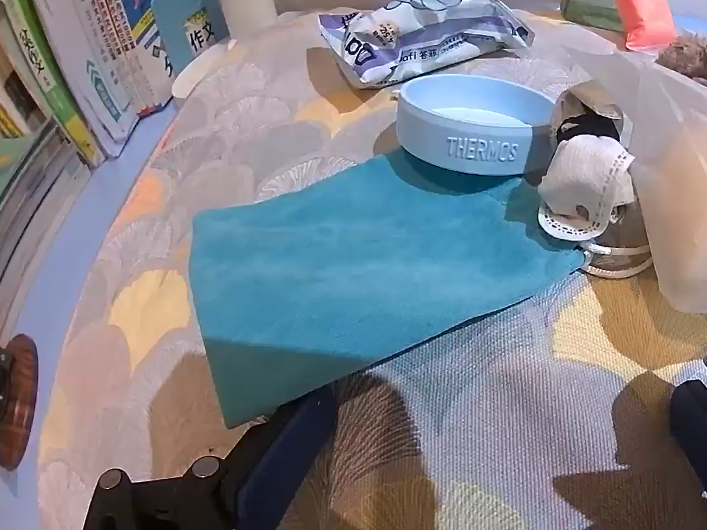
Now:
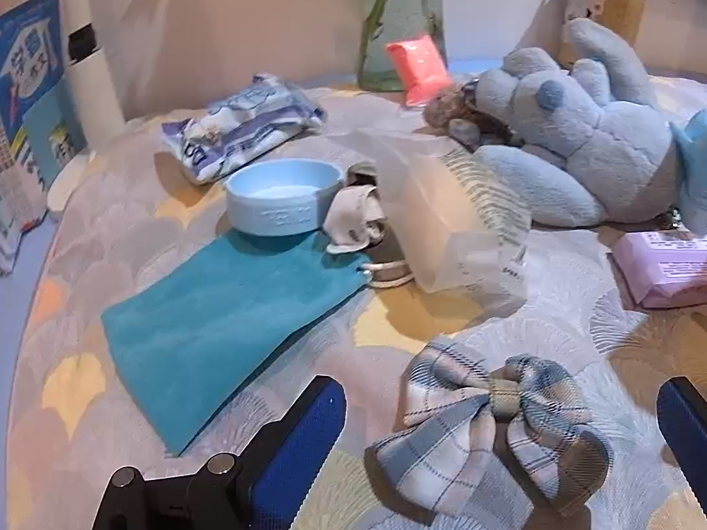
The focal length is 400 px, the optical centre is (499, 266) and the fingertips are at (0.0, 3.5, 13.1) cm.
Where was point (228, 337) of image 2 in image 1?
[367, 295]
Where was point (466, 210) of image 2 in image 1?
out of view
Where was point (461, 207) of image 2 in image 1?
out of view
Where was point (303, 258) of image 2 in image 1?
[495, 210]
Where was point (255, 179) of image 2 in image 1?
[439, 92]
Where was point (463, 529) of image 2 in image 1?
out of view
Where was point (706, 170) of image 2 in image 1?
out of view
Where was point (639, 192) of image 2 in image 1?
out of view
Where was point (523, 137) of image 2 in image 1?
out of view
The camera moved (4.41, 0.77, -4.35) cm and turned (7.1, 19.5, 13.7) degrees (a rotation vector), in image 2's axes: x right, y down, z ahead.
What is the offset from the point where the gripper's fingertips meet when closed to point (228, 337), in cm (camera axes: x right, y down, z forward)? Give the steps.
Same point in image 1: (367, 295)
Lens distortion: too large to triangulate
Estimated depth: about 13.4 cm
Right of the camera: about -11.0 cm
Down from the camera: about 2.9 cm
From the fingertips = (right, down, depth) - fingertips = (-11.0, 2.9, 13.4) - (0.0, 3.5, 13.1) = (-11.0, -0.6, 0.3) cm
Is that point where the fingertips would close? no
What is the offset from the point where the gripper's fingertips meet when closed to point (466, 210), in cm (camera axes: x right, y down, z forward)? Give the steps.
Same point in image 1: out of view, so can't triangulate
Estimated depth: about 14.8 cm
Right of the camera = (x - centre x) * depth / focal length = (466 - 499) * 14.8 / 400 = -1.2 cm
Down from the camera = (y - centre y) * depth / focal length = (210 - 266) * 14.8 / 400 = -2.1 cm
From the fingertips = (right, down, depth) - fingertips = (-1.2, -2.1, 14.8) - (0.0, 3.5, 13.1) = (-1.2, -5.6, 1.7) cm
Is that point where the fingertips would close? no
